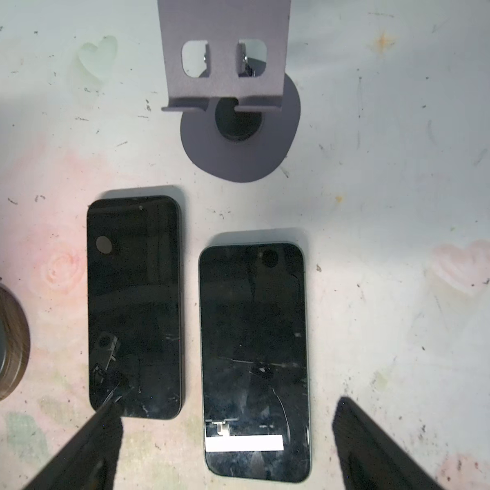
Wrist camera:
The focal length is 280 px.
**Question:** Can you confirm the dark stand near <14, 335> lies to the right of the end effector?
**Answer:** nope

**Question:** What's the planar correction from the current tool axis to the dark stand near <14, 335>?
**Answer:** 0.163 m left, then 0.061 m down

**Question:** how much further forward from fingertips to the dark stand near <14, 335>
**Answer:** 0.102 m

